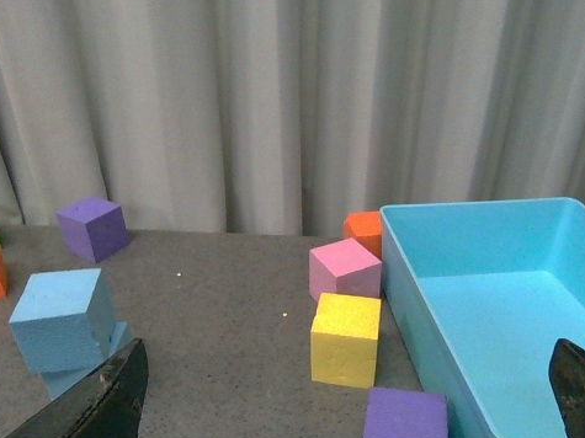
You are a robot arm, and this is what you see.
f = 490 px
Tell me the distance from the viewpoint to pixel 549,123. [cm] Number only.
64.4

How far away does pixel 575,418 sit from the point where this was shot? [cm] Number only.
8.9

Give the depth of pixel 189,326 relative to the camera. [cm] Number only.
53.5

How far back from the lens is pixel 515,31? [cm] Number only.
59.9

Identify the one closer to the camera: pixel 350,425 or pixel 547,161.
pixel 350,425

What is the Euclidean distance between pixel 383,378 and pixel 549,123? [cm] Number only.
41.8

Range to pixel 383,378? [cm] Number only.
46.2

